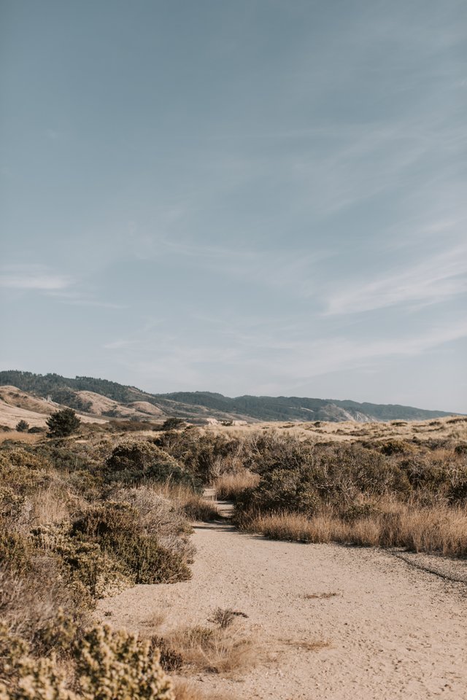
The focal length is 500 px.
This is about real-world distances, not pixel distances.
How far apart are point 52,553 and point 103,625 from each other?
152 inches

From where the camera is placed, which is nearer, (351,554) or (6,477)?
(351,554)

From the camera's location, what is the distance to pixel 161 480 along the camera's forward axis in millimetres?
14938

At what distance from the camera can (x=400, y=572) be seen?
311 inches

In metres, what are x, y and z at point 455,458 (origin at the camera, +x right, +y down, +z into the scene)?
(9.05, 4.41, 20.34)

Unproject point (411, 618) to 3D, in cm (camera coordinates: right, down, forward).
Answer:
(208, 314, 583)

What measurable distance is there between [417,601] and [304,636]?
2.03 meters

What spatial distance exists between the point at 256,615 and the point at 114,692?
3664 millimetres

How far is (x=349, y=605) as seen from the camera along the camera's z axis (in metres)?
6.34

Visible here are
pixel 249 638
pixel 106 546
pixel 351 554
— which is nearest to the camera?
pixel 249 638

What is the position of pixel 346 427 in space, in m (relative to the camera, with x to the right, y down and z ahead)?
(12.17, 8.34, 53.59)

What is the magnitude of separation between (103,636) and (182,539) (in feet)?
19.4

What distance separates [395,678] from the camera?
170 inches

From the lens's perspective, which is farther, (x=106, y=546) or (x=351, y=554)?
(x=351, y=554)

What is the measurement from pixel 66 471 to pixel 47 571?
37.1 ft

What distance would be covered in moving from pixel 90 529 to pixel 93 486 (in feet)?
18.8

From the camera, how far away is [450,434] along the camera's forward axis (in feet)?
126

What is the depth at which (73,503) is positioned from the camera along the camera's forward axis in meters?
9.98

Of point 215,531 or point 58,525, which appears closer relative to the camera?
point 58,525

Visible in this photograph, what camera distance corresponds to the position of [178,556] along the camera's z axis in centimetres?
768

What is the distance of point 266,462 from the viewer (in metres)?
17.3

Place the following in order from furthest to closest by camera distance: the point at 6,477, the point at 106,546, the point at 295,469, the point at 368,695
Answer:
the point at 295,469 > the point at 6,477 > the point at 106,546 > the point at 368,695

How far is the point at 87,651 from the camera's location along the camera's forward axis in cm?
288
